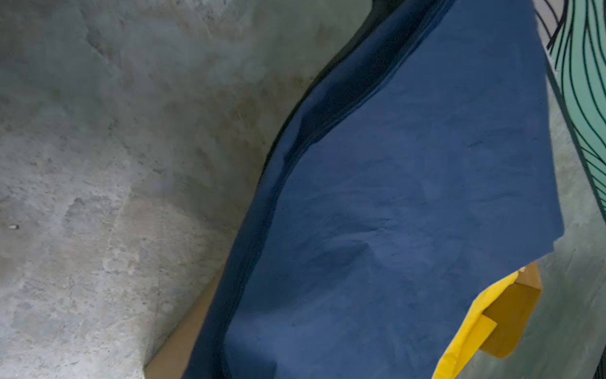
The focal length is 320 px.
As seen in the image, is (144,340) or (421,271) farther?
(421,271)

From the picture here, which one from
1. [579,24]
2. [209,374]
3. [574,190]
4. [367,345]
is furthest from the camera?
[574,190]

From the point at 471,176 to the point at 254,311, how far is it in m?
0.127

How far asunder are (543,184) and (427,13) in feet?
0.447

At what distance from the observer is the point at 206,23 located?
0.515 ft

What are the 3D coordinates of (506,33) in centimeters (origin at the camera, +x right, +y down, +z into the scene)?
(8.0, -5.6, 14.1)

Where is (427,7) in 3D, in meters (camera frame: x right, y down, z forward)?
(0.043, -0.058, 0.124)

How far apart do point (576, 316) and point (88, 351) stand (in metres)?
0.641

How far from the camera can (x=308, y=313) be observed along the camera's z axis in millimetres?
127

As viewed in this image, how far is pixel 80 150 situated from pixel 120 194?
0.87 inches

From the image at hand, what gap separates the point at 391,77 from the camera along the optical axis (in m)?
0.117

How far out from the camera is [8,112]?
0.385ft

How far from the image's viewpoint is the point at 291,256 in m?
0.117

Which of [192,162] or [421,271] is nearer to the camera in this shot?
[192,162]

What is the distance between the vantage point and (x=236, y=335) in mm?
96

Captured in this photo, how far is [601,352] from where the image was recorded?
1.982 ft

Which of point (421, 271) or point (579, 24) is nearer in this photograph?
point (421, 271)

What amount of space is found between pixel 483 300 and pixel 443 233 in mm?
124

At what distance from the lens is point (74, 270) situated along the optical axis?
0.131 m

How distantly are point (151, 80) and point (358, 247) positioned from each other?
0.374 feet

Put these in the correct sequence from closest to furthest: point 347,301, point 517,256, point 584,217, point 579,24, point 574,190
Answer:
point 347,301, point 517,256, point 579,24, point 574,190, point 584,217

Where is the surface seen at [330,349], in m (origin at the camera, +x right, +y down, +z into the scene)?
(0.013, 0.070, 0.144)

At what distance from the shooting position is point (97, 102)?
133 mm
